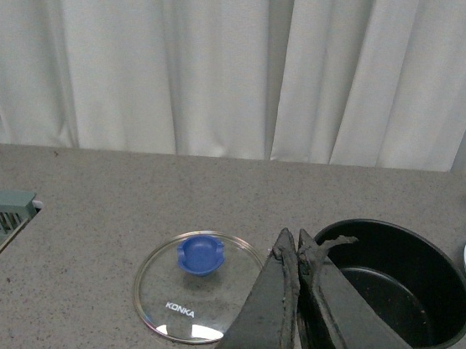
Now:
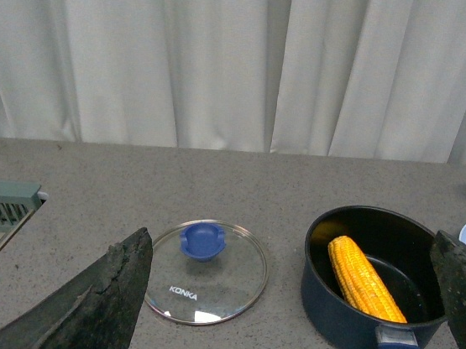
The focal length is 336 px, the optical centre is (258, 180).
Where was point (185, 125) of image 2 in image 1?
[184, 131]
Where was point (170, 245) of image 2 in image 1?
[167, 258]
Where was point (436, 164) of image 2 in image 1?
[439, 172]
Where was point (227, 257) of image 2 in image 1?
[226, 270]
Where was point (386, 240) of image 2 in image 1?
[389, 254]
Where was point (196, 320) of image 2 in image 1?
[192, 339]
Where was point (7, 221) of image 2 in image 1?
[0, 229]
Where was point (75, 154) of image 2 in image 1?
[72, 161]
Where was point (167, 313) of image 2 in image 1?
[163, 330]
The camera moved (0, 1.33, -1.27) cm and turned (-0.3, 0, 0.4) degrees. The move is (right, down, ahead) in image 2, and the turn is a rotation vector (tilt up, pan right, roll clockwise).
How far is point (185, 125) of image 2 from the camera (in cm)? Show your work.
Same point in image 1: (184, 131)
Lens distortion: small
Without the rotation = (184, 131) rotated by (0.3, 0, -0.4) degrees = (184, 130)
Disparity in y = 130 − 125 = 5 px, too small to triangulate
Estimated depth ≈ 69.8 cm
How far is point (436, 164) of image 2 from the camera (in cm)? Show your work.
Same point in image 1: (439, 172)
Lens distortion: small
Without the rotation = (439, 172) rotated by (0.3, 0, -0.4) degrees = (439, 169)
Disparity in y = 169 − 164 = 5 px, too small to triangulate
Estimated depth ≈ 72.4 cm
